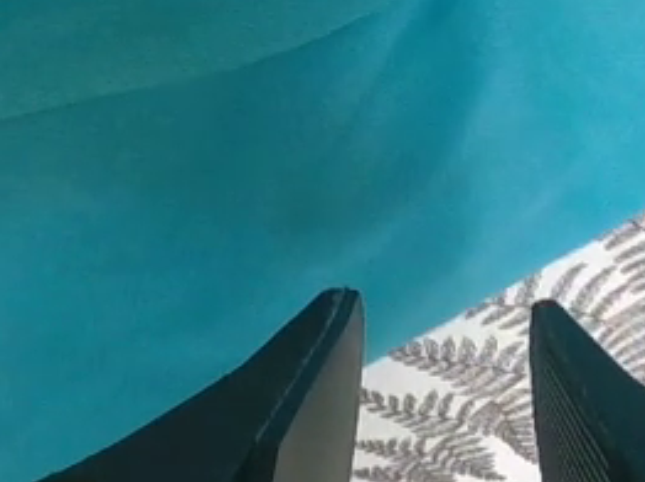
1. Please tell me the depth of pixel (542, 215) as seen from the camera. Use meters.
0.194 meters
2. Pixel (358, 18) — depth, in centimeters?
15.6 centimeters
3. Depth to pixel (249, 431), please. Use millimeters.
92 millimeters
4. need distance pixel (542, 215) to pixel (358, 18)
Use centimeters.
6.3 centimeters
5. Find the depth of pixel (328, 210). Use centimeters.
18.7 centimeters
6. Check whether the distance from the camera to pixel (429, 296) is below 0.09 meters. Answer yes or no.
no
